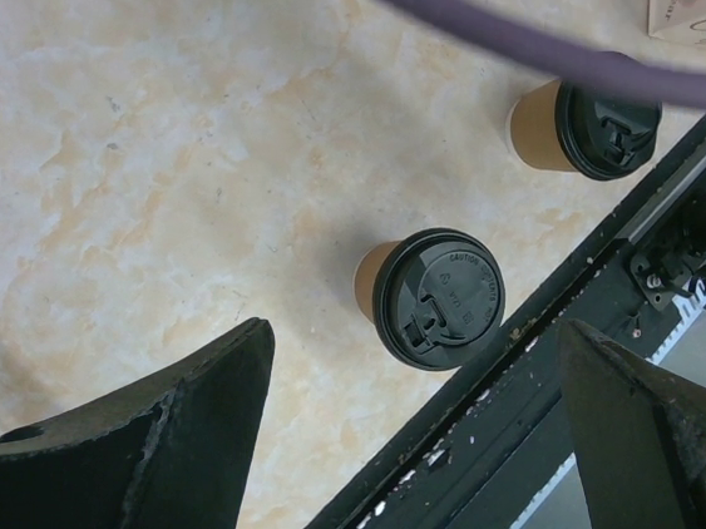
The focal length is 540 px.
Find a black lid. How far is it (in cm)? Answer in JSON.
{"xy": [438, 282], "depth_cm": 33.0}
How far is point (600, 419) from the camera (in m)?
0.113
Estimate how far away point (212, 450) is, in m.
0.103
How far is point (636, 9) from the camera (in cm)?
50.3
